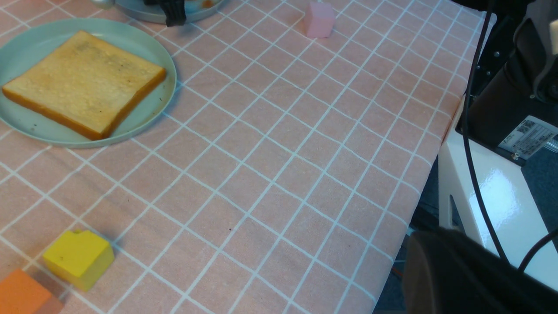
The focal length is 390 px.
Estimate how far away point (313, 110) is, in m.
0.545
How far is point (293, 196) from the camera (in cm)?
45.0
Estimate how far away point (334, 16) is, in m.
0.599
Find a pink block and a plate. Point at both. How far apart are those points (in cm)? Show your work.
Pink block: at (320, 16), depth ≈ 59.4 cm
Plate: at (35, 42), depth ≈ 46.9 cm
Gap in the image plane ≈ 35.9 cm
Depth gap = 59.4 − 46.9 = 12.5 cm
Distance = √(gap in the image plane² + depth gap²) = √(35.9² + 12.5²) = 38.0 cm
